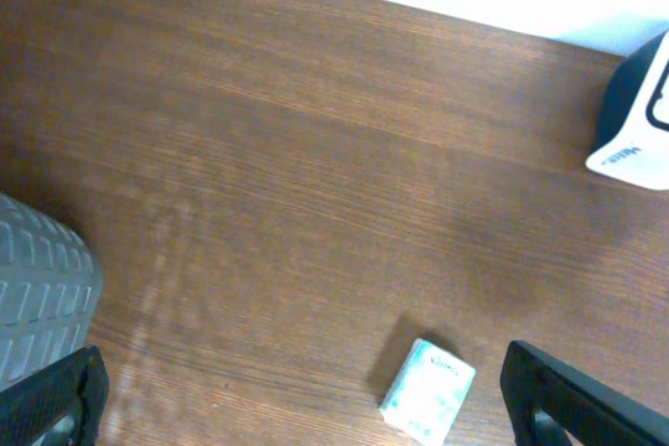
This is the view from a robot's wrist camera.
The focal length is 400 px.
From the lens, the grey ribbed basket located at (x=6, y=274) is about 224 mm away.
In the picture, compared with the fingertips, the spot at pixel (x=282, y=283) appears higher.
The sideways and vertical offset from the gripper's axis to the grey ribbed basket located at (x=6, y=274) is 169 mm left and 52 mm down.
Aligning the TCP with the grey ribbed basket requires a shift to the left.
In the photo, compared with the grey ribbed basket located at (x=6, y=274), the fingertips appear lower.
